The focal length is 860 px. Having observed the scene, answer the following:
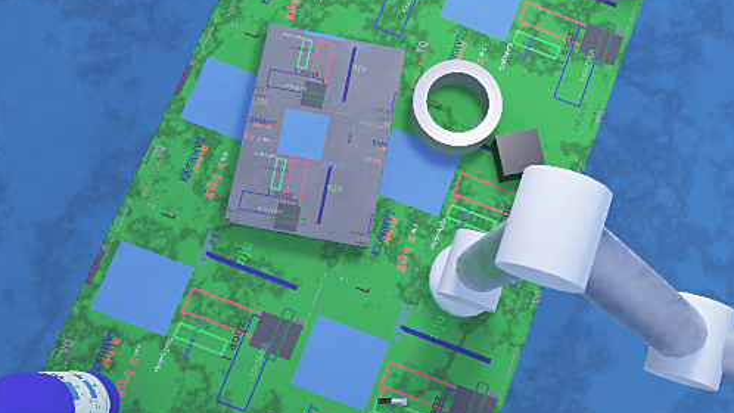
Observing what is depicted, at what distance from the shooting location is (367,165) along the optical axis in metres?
1.01

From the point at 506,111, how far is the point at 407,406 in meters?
0.38

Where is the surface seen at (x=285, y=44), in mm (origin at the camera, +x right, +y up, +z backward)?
(-97, 194, -1042)

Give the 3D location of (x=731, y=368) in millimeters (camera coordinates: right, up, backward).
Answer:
(314, -140, -713)

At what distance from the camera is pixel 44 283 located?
77.42 inches

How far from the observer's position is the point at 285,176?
1013 mm

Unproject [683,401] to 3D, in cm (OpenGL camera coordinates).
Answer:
(72.3, -44.8, -190.7)

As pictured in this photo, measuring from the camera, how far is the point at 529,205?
1.878 ft

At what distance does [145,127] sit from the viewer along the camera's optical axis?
2029mm

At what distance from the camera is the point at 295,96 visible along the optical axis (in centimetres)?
103.1

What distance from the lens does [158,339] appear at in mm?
1016

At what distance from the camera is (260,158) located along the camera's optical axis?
1017 millimetres

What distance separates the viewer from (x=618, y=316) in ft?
2.13
